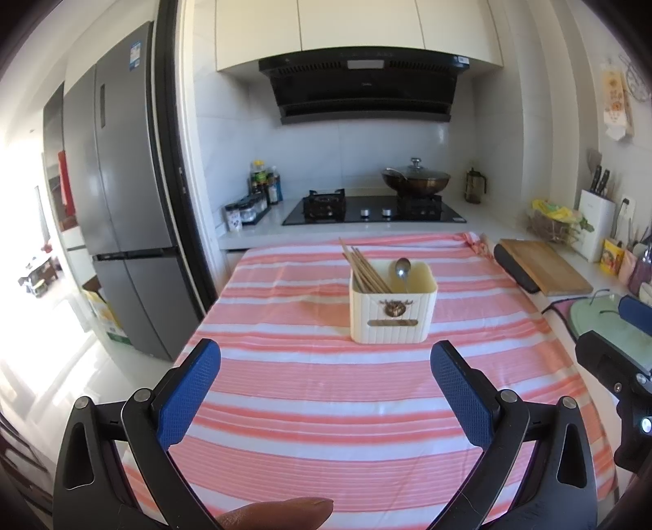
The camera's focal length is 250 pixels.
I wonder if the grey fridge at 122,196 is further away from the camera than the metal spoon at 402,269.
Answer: yep
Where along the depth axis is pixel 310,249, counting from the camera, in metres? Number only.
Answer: 0.844
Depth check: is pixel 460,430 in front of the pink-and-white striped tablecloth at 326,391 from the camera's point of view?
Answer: yep
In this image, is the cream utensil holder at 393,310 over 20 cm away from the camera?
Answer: yep
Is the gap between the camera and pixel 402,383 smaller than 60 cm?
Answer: yep
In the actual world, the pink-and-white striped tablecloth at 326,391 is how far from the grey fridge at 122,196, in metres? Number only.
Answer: 1.111
